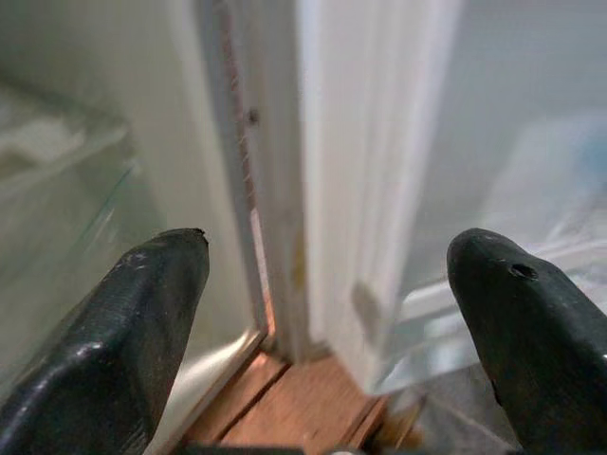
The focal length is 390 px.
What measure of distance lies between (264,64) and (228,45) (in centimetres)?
2.0

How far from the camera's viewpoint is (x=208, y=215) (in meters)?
0.272

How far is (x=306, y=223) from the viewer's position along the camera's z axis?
239 millimetres

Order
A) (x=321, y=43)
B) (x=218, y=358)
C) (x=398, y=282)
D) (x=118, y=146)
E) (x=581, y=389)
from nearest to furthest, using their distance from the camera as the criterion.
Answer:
(x=581, y=389), (x=321, y=43), (x=398, y=282), (x=118, y=146), (x=218, y=358)

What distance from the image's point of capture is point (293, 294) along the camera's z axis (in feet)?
0.984

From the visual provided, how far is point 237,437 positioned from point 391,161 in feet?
1.059

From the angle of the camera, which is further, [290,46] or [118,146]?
[118,146]

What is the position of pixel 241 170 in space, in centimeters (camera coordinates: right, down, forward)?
(-4.0, -3.5, 23.2)

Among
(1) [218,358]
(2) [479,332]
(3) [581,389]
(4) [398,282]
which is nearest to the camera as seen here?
(3) [581,389]

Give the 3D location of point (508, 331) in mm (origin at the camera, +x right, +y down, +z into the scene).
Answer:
(40, 20, 74)

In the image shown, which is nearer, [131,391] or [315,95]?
[131,391]

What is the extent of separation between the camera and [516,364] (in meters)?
0.072

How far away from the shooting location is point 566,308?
0.063 m

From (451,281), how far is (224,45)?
0.152 m

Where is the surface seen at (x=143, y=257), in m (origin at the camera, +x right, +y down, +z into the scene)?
(-0.032, 0.006, 0.074)

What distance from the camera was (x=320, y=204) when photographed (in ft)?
0.701

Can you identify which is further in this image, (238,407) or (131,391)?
(238,407)

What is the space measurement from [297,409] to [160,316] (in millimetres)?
351

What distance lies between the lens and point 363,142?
15.8 cm

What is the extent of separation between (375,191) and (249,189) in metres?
0.100

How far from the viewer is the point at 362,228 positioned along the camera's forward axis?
0.187 metres

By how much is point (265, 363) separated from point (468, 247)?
13.73 inches

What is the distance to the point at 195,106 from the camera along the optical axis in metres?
0.209
